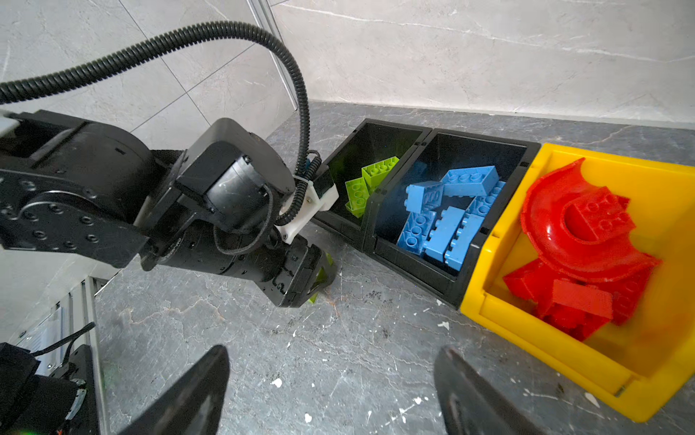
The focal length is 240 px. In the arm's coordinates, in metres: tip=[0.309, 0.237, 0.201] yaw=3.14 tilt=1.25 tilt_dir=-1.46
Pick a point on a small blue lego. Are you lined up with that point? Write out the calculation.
Small blue lego: at (423, 192)
Going straight down, the gripper lands at: (395, 419)
Error right in the picture ≈ 0.080 m
Error up in the picture ≈ 0.191 m
Picture right, in the arm's axes = (cos(yaw), sin(yaw)) = (cos(3.14), sin(3.14)) = (-1.000, 0.002)
Picture up, in the arm's axes = (-sin(yaw), cos(yaw)) = (-0.002, -1.000)
Move = error right * picture right + error up * picture up = 0.080 * (-1.000, 0.002) + 0.191 * (-0.002, -1.000) = (-0.080, -0.191) m
Goal = tip + move = (0.309, 0.237) + (-0.080, -0.191) = (0.229, 0.046) m
Length of the move = sqrt((-0.080)^2 + (-0.191)^2) = 0.207 m
Lined up (within 0.02 m)? 0.207 >= 0.02, so no
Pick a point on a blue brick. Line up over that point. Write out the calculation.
Blue brick: at (469, 182)
Going straight down, the gripper lands at: (395, 419)
Error right in the picture ≈ 0.142 m
Error up in the picture ≈ 0.215 m
Picture right, in the arm's axes = (cos(yaw), sin(yaw)) = (cos(3.14), sin(3.14)) = (-1.000, 0.002)
Picture up, in the arm's axes = (-sin(yaw), cos(yaw)) = (-0.002, -1.000)
Move = error right * picture right + error up * picture up = 0.142 * (-1.000, 0.002) + 0.215 * (-0.002, -1.000) = (-0.142, -0.215) m
Goal = tip + move = (0.309, 0.237) + (-0.142, -0.215) = (0.167, 0.022) m
Length of the move = sqrt((-0.142)^2 + (-0.215)^2) = 0.258 m
Lined up before the move (within 0.02 m)? 0.258 >= 0.02, so no
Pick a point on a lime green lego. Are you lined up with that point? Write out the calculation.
Lime green lego: at (375, 173)
Going straight down, the gripper lands at: (395, 419)
Error right in the picture ≈ 0.028 m, ignoring height (the point only appears left of the landing spot because of the viewpoint)
Error up in the picture ≈ 0.285 m
Picture right, in the arm's axes = (cos(yaw), sin(yaw)) = (cos(3.14), sin(3.14)) = (-1.000, 0.002)
Picture up, in the arm's axes = (-sin(yaw), cos(yaw)) = (-0.002, -1.000)
Move = error right * picture right + error up * picture up = 0.028 * (-1.000, 0.002) + 0.285 * (-0.002, -1.000) = (-0.029, -0.285) m
Goal = tip + move = (0.309, 0.237) + (-0.029, -0.285) = (0.280, -0.048) m
Length of the move = sqrt((-0.029)^2 + (-0.285)^2) = 0.286 m
Lined up (within 0.02 m)? 0.286 >= 0.02, so no
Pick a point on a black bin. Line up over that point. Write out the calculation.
Black bin: at (450, 150)
Going straight down, the gripper lands at: (395, 419)
Error right in the picture ≈ 0.131 m
Error up in the picture ≈ 0.253 m
Picture right, in the arm's axes = (cos(yaw), sin(yaw)) = (cos(3.14), sin(3.14)) = (-1.000, 0.002)
Picture up, in the arm's axes = (-sin(yaw), cos(yaw)) = (-0.002, -1.000)
Move = error right * picture right + error up * picture up = 0.131 * (-1.000, 0.002) + 0.253 * (-0.002, -1.000) = (-0.132, -0.253) m
Goal = tip + move = (0.309, 0.237) + (-0.132, -0.253) = (0.177, -0.016) m
Length of the move = sqrt((-0.132)^2 + (-0.253)^2) = 0.285 m
Lined up before the move (within 0.02 m)? 0.285 >= 0.02, so no
